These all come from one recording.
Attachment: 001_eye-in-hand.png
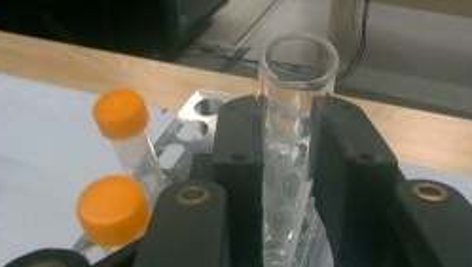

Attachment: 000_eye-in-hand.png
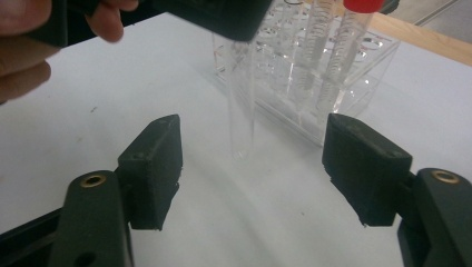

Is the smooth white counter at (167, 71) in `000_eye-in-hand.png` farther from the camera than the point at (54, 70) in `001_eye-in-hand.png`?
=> No
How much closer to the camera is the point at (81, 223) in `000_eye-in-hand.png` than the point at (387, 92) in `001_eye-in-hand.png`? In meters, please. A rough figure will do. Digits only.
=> 1.5
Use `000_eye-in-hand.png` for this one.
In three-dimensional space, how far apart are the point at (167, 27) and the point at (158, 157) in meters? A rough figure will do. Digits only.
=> 0.3
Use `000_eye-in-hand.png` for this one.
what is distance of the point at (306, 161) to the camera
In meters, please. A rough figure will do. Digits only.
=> 0.2
